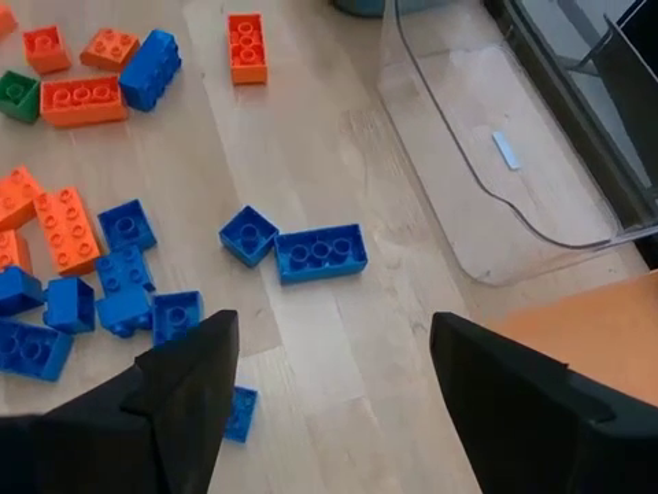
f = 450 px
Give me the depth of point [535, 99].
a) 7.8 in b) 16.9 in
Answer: b
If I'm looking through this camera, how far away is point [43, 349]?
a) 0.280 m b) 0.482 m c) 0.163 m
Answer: a
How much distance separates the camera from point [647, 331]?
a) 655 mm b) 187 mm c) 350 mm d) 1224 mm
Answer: c
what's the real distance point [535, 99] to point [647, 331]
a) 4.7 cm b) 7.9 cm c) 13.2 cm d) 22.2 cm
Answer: d
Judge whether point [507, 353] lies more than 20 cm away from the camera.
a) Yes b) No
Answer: b
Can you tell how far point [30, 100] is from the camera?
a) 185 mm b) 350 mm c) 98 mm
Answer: b
